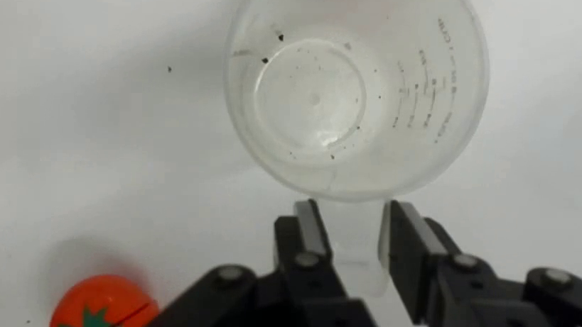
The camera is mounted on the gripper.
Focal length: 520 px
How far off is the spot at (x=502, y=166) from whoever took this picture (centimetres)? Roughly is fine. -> About 33 cm.
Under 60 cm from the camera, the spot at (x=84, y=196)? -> Yep.
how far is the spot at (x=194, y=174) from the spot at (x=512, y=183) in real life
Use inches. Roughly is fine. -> About 8 in.
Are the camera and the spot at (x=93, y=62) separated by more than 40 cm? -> Nope.
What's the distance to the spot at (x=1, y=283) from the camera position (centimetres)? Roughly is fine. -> About 32 cm.
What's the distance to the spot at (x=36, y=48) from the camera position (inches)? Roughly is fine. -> About 13 in.
